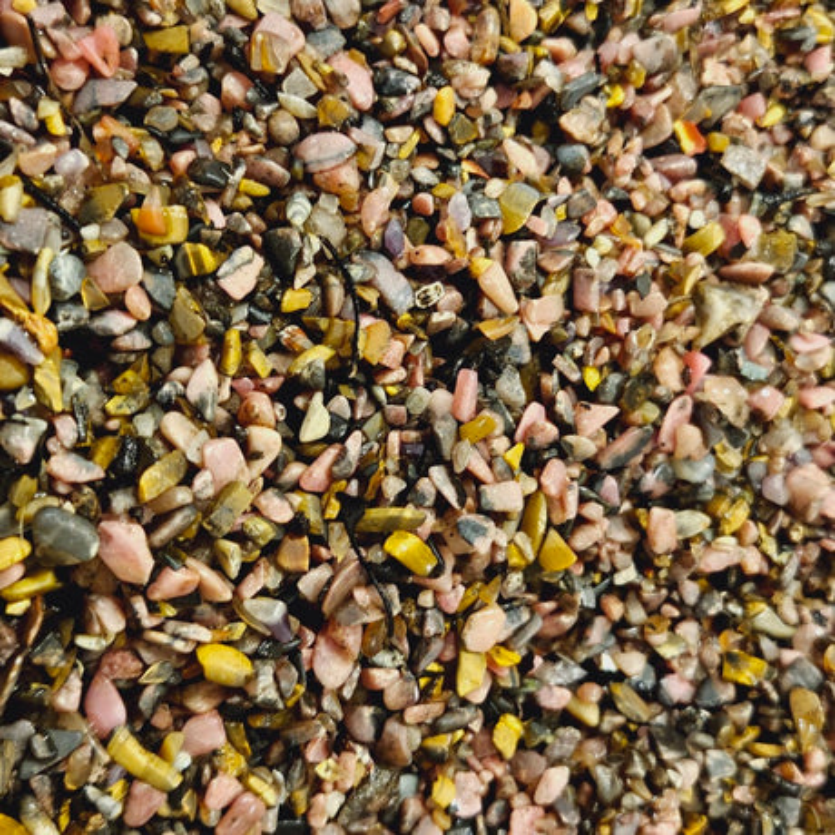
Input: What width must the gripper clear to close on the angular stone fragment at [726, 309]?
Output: Approx. 0.9 centimetres
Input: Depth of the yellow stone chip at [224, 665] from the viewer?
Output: Approx. 17.9 centimetres
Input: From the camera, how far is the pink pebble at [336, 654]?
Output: Approx. 18.6 centimetres
